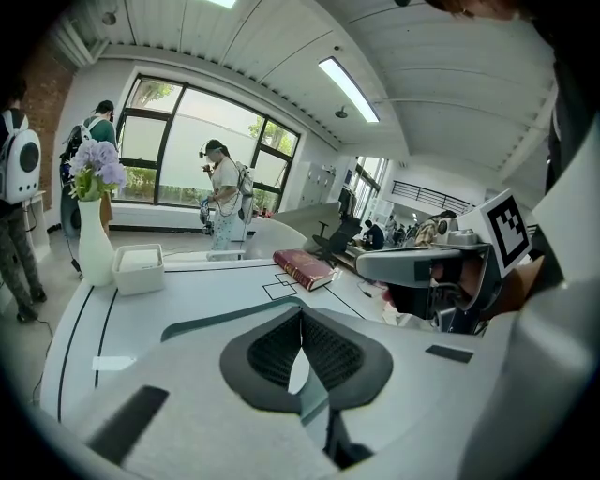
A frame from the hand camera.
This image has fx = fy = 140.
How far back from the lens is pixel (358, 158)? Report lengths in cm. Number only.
441
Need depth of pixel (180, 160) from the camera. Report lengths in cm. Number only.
187
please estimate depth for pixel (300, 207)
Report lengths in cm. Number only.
304
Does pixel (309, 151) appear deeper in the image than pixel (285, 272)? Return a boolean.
true
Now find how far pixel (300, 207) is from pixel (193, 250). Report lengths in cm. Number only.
219
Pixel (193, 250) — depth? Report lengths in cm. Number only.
183
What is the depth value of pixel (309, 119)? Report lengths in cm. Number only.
259
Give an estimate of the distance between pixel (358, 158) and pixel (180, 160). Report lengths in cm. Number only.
510
